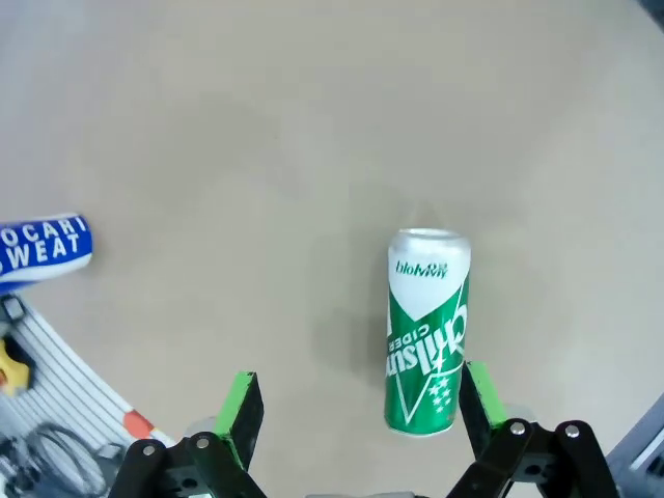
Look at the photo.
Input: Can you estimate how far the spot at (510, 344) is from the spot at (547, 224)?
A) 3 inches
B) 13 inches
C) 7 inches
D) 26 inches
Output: A
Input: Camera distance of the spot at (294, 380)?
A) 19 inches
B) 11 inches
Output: B
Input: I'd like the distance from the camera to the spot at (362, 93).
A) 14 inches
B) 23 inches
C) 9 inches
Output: C
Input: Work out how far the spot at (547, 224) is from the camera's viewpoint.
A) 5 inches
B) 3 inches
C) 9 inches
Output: C
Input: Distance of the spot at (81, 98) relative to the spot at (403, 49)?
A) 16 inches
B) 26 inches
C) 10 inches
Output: C
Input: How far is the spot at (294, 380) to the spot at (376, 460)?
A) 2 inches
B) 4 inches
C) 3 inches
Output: B
